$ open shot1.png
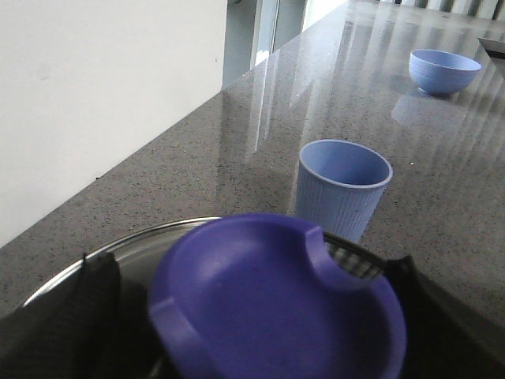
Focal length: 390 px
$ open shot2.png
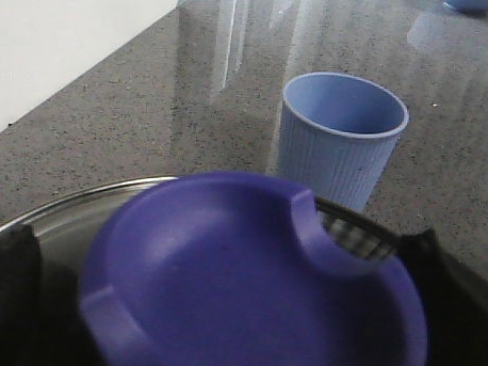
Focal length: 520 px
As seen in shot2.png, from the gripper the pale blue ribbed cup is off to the right.
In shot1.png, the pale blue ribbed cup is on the right.
